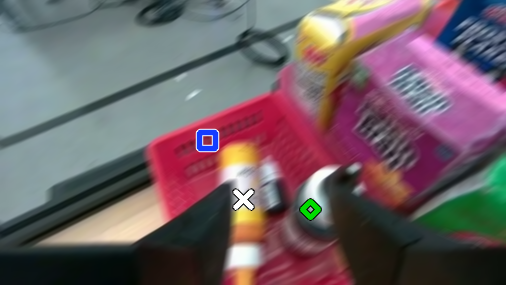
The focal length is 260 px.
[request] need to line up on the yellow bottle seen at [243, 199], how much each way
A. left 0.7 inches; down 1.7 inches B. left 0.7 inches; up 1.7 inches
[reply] A.
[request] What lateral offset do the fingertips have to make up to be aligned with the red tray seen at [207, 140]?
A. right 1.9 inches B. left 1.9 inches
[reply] B.
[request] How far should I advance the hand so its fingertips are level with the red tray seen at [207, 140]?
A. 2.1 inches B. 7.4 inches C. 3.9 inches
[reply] C.
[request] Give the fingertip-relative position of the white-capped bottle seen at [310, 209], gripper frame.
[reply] Right 0.6 inches; down 0.6 inches; forward 0.3 inches
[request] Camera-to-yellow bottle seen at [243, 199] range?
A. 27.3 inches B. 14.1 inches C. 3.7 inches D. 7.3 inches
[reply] D.
